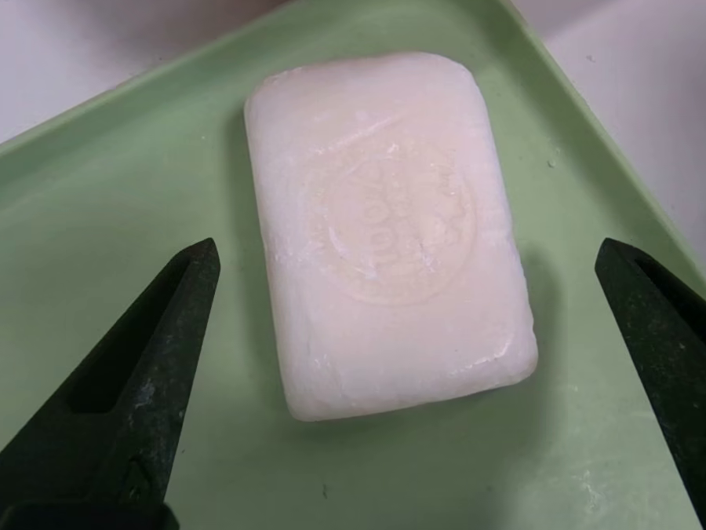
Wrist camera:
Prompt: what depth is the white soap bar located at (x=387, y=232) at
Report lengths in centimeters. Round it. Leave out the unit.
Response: 12

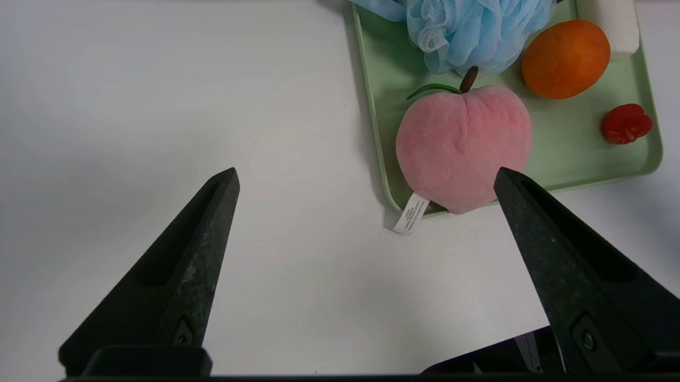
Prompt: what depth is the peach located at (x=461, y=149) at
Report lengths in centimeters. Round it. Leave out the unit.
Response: 26

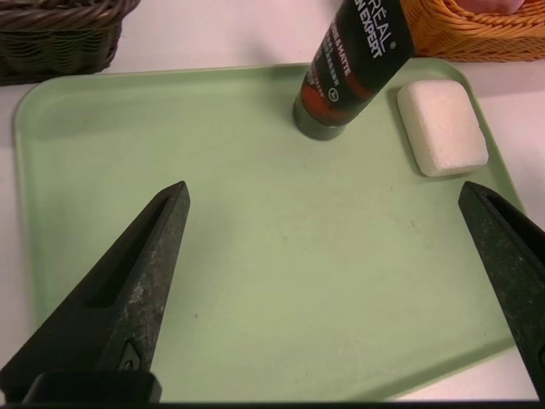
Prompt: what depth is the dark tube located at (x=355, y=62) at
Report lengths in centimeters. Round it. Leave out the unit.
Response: 22

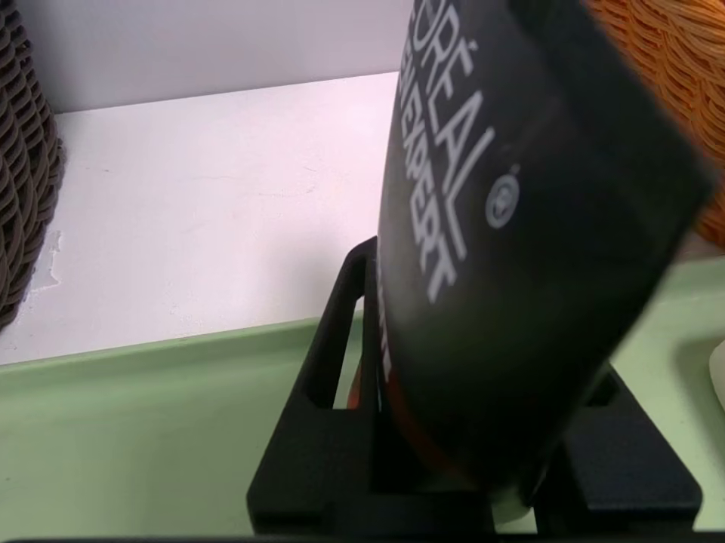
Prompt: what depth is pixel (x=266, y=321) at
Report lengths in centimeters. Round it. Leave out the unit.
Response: 18

